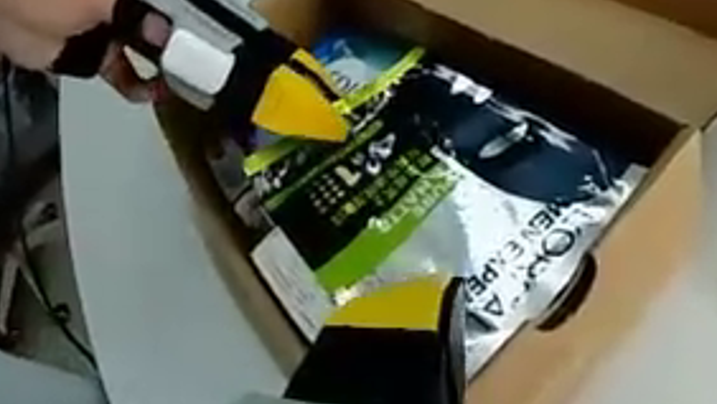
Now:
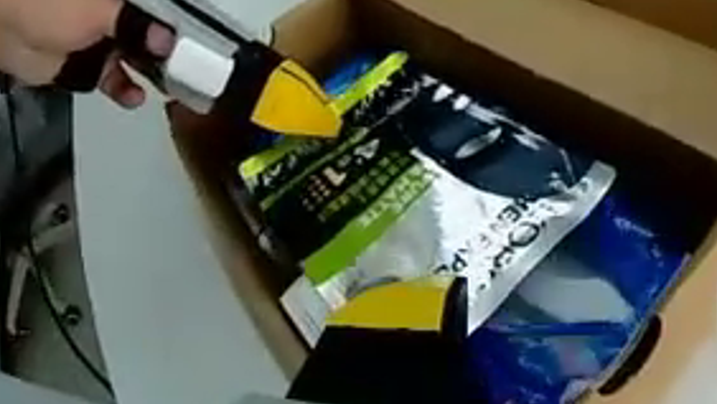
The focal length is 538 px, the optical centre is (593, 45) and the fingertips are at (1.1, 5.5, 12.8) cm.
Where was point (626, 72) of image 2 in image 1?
[587, 43]
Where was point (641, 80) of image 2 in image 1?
[601, 50]
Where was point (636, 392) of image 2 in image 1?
[581, 334]
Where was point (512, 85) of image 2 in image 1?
[470, 50]
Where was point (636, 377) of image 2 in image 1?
[576, 316]
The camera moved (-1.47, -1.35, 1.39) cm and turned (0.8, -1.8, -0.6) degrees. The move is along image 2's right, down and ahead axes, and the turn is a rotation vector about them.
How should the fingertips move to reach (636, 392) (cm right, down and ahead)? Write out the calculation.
Match in image 1: (581, 334)
Lens distortion: too large to triangulate
Estimated depth ≈ 15.1 cm
Right of the camera ≈ 1.5 cm
Down from the camera ≈ 11.6 cm
Offset = (right, down, depth) - fingertips = (1.5, 11.6, 15.1) - (1.1, 5.5, 12.8) = (0.4, 6.1, 2.3) cm
Is that point where the fingertips would close? no
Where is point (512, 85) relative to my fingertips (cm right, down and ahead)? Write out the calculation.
Match in image 1: (470, 50)
Lens distortion: small
With the camera's turn undone = (470, 50) rotated by (-0.8, 1.8, 0.6) degrees = (488, 56)
Shift in y = 56 - 85 = -29 px
Pixels from centre = 56 - 45 = 11 px
Depth = (focal length * move down - pixels from centre * move ahead) / shift = (538 * (-1.35) - 11 * 1.39) / (-29) = (-726.3 - 15.29) / (-29) = -741.59 / (-29) = 25.6 cm
Right of the camera = (x - centre x) * depth / focal length = (512 - 593) * 25.6 / 538 = -3.9 cm
Down from the camera = (y - centre y) * depth / focal length = (85 - 45) * 25.6 / 538 = 1.9 cm
Offset = (right, down, depth) - fingertips = (-3.9, 1.9, 25.6) - (1.1, 5.5, 12.8) = (-5.0, -3.6, 12.8) cm
Is that point where the fingertips would close? no
